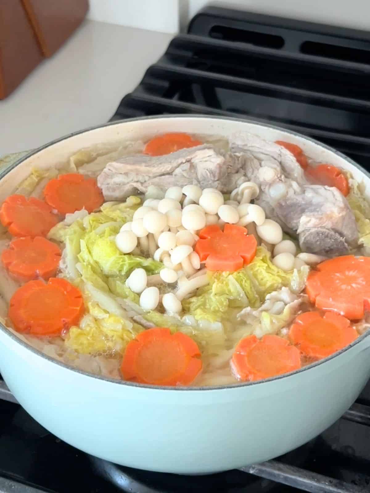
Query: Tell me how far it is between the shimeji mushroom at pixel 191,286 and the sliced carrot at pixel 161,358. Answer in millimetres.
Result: Looks like 61 mm.
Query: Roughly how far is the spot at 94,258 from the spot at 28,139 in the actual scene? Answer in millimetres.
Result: My estimate is 220 mm.
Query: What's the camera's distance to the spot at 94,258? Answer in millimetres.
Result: That's 581 mm.
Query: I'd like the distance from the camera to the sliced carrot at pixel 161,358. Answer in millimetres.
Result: Depth: 523 mm.
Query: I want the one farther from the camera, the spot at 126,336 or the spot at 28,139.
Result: The spot at 28,139 is further.
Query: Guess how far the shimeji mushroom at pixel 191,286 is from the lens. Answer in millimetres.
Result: The camera is 567 mm from the shimeji mushroom at pixel 191,286.
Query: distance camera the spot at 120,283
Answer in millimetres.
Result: Estimated at 578 mm.
